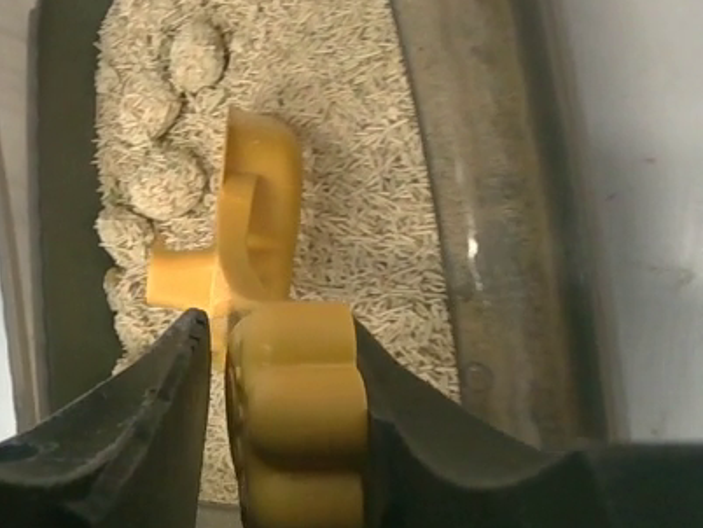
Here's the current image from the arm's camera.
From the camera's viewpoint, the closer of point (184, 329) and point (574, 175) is point (184, 329).
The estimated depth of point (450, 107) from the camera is 6.8 inches.
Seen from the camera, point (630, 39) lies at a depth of 9.3 inches.
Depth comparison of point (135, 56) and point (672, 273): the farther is point (135, 56).
